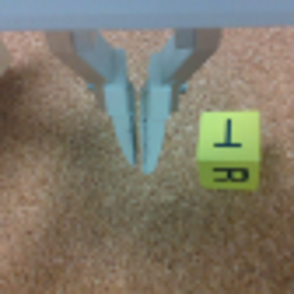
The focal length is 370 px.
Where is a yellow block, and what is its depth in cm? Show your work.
Location: (229, 152)
Opposite edges: (229, 113), (229, 187)
Apparent size = 187 − 113 = 74 px
True size ≈ 4.3 cm
Depth = focal length × true size / apparent size = 370 × 4.3 / 74 = 21.5 cm
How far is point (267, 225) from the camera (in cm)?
21.2
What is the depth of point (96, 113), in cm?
28.2
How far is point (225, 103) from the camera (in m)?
0.265
